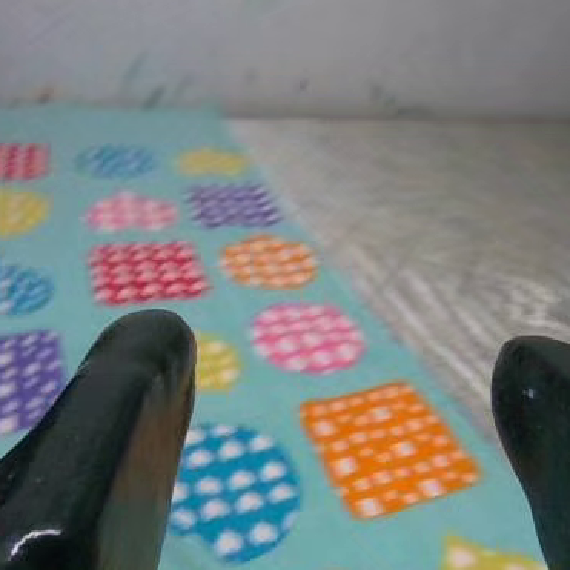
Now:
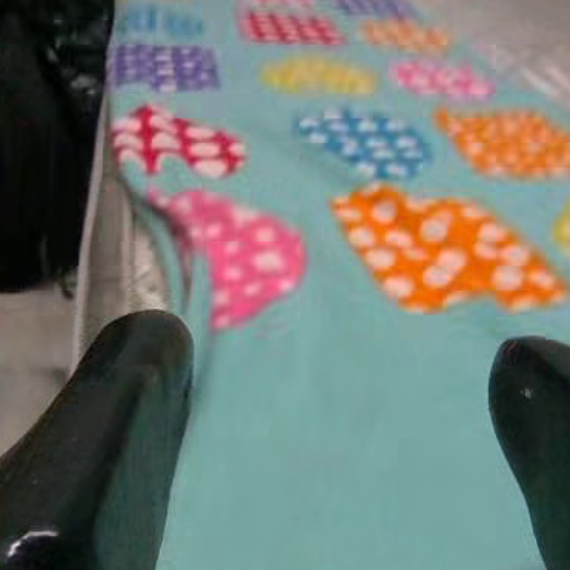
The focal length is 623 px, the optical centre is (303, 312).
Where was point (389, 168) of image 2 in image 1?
[255, 532]
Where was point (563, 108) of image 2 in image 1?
[431, 359]
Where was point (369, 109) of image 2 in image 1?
[233, 416]
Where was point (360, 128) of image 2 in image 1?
[223, 455]
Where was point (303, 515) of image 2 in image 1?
out of view
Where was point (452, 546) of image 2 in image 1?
out of view
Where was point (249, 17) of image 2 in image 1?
[103, 258]
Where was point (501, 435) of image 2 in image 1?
on the gripper
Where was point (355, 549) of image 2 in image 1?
out of view
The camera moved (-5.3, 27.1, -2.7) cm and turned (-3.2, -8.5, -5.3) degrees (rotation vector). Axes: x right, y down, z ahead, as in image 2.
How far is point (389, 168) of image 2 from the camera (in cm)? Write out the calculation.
Match in image 1: (255, 532)
Lens distortion: small
Corrected for the turn = (255, 532) rotated by (3.2, 8.5, 5.3) degrees = (329, 492)
Disparity in y = 492 - 168 = 324 px
Pixels from centre = 492 - 312 = 180 px
Depth = (focal length * move down - pixels from centre * move ahead) / disparity = (623 * 27.1 - 180 * (-2.7)) / 324 = (16883.3 - (-486)) / 324 = 17369.3 / 324 = 53.6 cm
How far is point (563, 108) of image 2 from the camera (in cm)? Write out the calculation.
Match in image 1: (431, 359)
Lens distortion: small
Corrected for the turn = (431, 359) rotated by (3.2, 8.5, 5.3) degrees = (527, 342)
Disparity in y = 342 - 108 = 234 px
Pixels from centre = 342 - 312 = 30 px
Depth = (focal length * move down - pixels from centre * move ahead) / disparity = (623 * 27.1 - 30 * (-2.7)) / 234 = (16883.3 - (-81)) / 234 = 16964.3 / 234 = 72.5 cm
